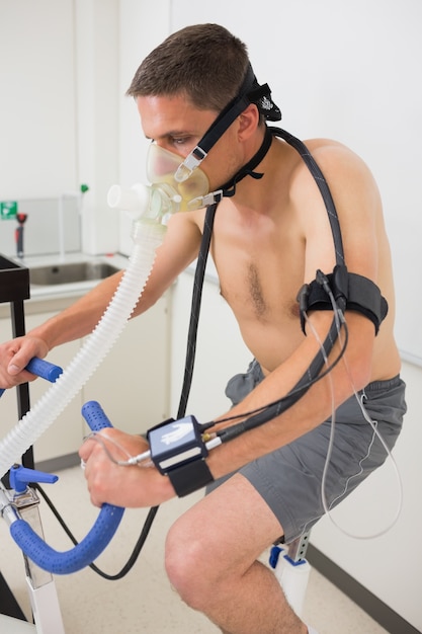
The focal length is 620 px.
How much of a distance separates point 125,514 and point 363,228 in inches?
70.9

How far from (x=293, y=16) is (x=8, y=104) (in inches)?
54.8

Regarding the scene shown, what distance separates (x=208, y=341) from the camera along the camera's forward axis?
8.34ft

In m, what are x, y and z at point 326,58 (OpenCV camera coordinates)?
(0.34, -0.76, 1.82)

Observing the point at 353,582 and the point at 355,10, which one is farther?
the point at 353,582

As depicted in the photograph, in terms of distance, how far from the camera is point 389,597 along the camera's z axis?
6.40 ft

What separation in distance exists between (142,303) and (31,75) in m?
1.63

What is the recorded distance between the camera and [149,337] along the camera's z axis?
2.76 m

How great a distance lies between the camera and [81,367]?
1.01m

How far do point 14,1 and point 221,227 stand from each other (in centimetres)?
175

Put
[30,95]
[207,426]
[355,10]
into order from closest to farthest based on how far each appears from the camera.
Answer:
[207,426]
[355,10]
[30,95]

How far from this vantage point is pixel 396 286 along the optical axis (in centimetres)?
175

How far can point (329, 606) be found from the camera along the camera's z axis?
6.73ft

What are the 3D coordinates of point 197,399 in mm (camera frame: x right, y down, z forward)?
(-57, 358, 2691)

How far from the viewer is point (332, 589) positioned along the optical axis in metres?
2.12

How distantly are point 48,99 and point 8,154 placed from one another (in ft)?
1.01

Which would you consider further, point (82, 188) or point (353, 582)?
point (82, 188)

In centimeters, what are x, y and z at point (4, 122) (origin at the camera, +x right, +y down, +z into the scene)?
(-90, -85, 271)

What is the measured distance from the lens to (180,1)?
7.77ft

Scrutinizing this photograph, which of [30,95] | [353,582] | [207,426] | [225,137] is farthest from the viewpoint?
[30,95]

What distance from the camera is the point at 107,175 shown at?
2.91 metres

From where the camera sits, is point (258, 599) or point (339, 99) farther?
point (339, 99)

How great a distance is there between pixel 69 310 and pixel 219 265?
0.39 m
